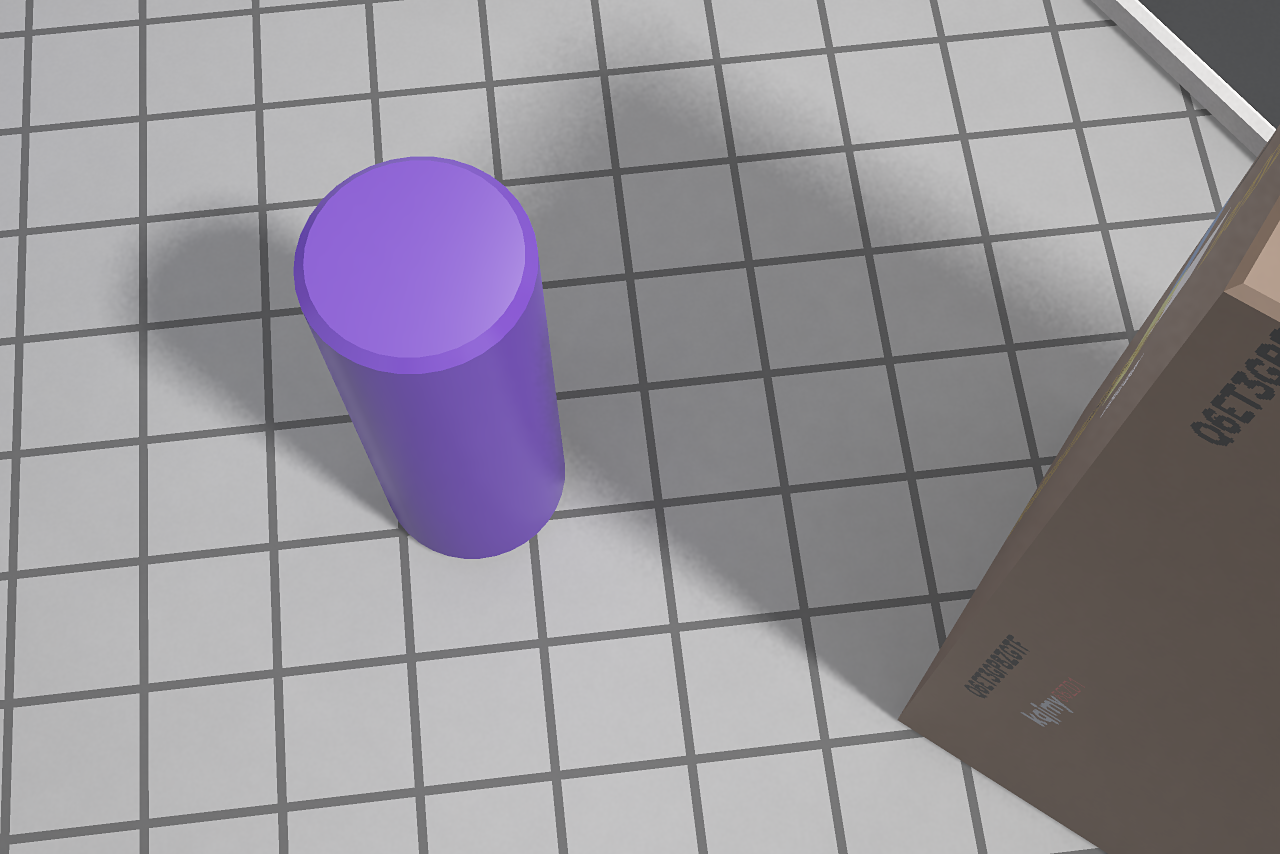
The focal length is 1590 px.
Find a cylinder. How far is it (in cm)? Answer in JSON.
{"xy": [439, 348], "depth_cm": 18.7}
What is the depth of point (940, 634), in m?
0.253
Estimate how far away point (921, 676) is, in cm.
25.1
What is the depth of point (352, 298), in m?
0.189
